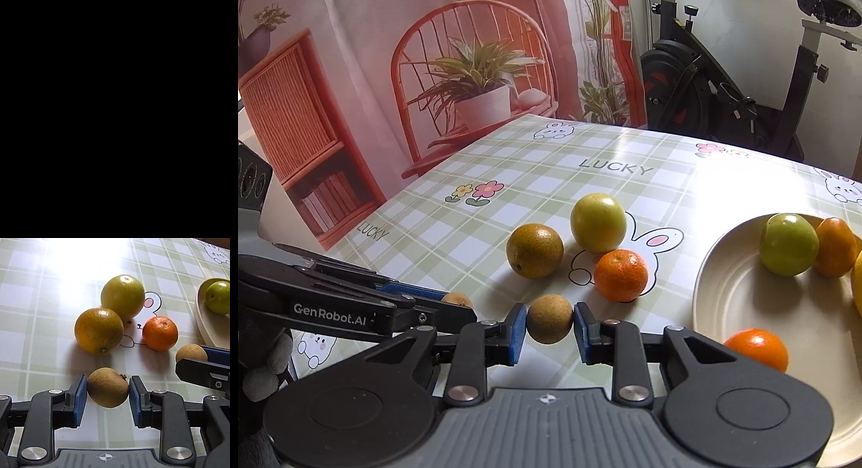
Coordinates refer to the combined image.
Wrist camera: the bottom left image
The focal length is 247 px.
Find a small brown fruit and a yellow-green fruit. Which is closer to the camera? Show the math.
Small brown fruit: at (108, 387), depth ≈ 13.7 cm
Yellow-green fruit: at (123, 296), depth ≈ 23.4 cm
Comparison: 13.7 < 23.4
Closer to the camera: small brown fruit
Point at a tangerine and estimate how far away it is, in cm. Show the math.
Location: (160, 333)
Endpoints: (142, 332), (178, 335)
Size in pixels = sqrt((178 - 142)^2 + (335 - 332)^2) = 36 px
Real size ≈ 3.6 cm
Depth = focal length * real size / size in pixels = 247 * 3.6 / 36 = 24.7 cm
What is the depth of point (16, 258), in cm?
27.3
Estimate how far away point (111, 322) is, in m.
0.203
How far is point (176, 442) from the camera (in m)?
0.065
